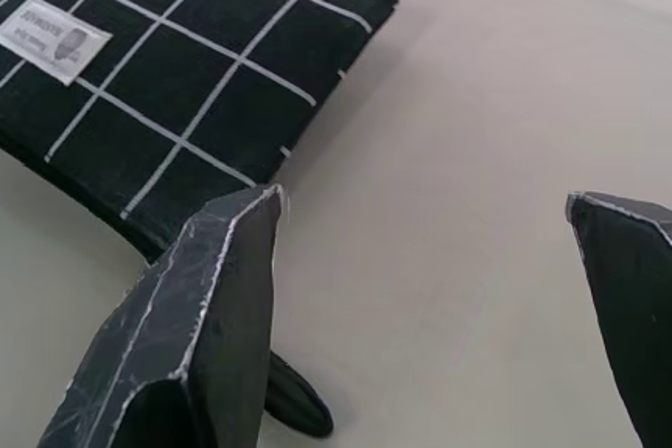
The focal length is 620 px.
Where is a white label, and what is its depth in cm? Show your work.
Location: (39, 31)
Endpoints: (34, 64), (64, 13)
Size in pixels = √((64 − 34)² + (64 − 13)²) = 59 px
Actual size ≈ 2.6 cm
Depth = focal length × actual size / size in pixels = 620 × 2.6 / 59 = 27.3 cm
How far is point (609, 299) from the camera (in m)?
0.087
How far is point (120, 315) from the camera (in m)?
0.064
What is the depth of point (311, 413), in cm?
16.3
